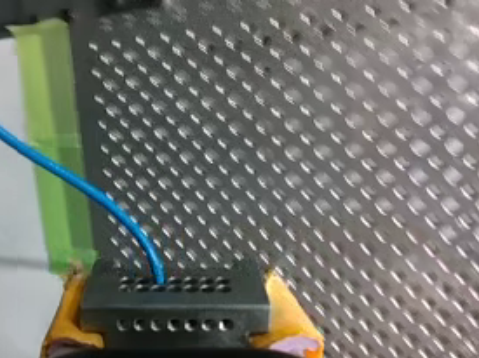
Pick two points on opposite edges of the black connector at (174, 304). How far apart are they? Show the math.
Real size ~ 3.9 cm
Opposite edges: (82, 305), (268, 303)
Apparent size = sqrt((268 - 82)**2 + (305 - 303)**2) = 186 px
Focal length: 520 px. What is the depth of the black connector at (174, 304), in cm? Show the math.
Distance from the camera = focal length * real size / apparent size = 520 * 3.9 / 186 = 10.9 cm
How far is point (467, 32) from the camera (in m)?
0.315
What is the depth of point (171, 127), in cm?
40.2
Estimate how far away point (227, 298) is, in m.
0.110
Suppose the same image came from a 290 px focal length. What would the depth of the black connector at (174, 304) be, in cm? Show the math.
Distance from the camera = focal length * real size / apparent size = 290 * 3.9 / 186 = 6.1 cm
